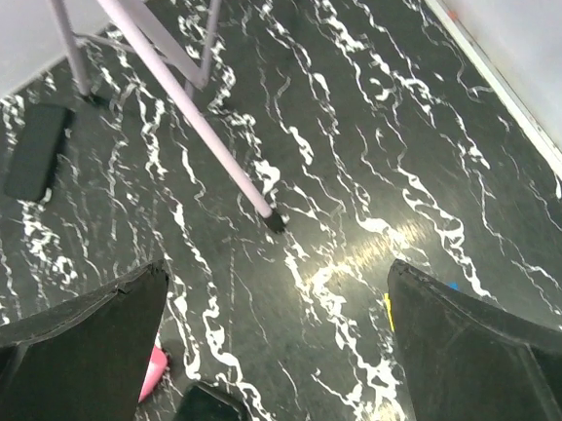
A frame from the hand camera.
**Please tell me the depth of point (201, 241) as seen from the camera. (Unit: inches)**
18.4 inches.

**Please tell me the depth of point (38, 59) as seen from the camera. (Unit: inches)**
Depth: 23.7 inches.

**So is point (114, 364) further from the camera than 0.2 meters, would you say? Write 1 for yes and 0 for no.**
0

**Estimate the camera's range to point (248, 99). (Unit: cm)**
The camera is 49.1 centimeters from point (248, 99).

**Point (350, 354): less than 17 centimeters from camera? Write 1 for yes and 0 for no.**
0

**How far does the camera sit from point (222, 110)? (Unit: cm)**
Depth: 49.9 centimeters.

